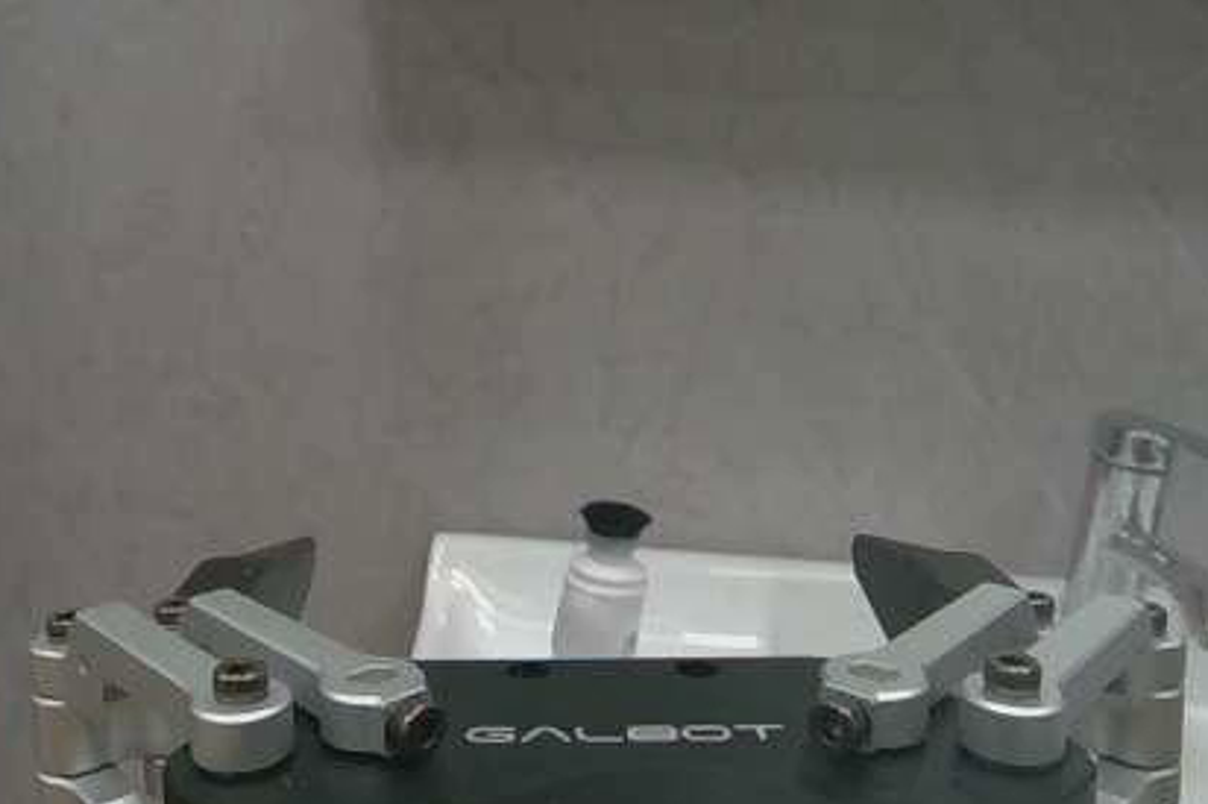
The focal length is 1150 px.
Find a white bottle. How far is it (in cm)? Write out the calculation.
Position in the image: (602, 594)
Edge pixels: (566, 575), (644, 589)
Size in the image = √((644 − 566)² + (589 − 575)²) = 79 px
True size ≈ 3.6 cm
Distance from the camera = focal length × true size / size in the image = 1150 × 3.6 / 79 = 52.4 cm
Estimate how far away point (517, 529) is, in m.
0.731
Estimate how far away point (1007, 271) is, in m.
0.710
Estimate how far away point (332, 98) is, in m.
0.703
